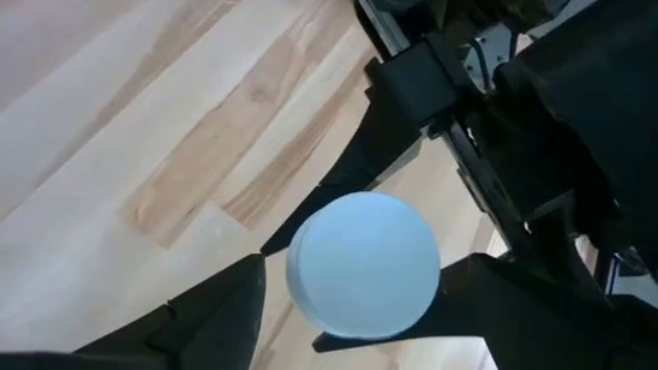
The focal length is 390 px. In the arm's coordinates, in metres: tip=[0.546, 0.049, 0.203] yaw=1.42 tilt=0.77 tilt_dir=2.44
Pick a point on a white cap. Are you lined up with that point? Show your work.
White cap: at (364, 264)
Where the gripper would land if lowered straight down: (377, 273)
Error right in the picture ≈ -0.010 m
Error up in the picture ≈ 0.000 m
Picture right, in the arm's axes = (cos(yaw), sin(yaw)) = (cos(1.42), sin(1.42)) = (0.150, 0.989)
Picture up, in the arm's axes = (-sin(yaw), cos(yaw)) = (-0.989, 0.150)
Move = error right · picture right + error up · picture up = -0.010 · (0.150, 0.989) + 0.000 · (-0.989, 0.150) = (-0.002, -0.010) m
Goal = tip + move = (0.546, 0.049) + (-0.002, -0.010) = (0.544, 0.039) m
Distance to move = √((-0.002)² + (-0.010)²) = 0.010 m
Lined up (within 0.02 m)? 0.010 < 0.02, so yes
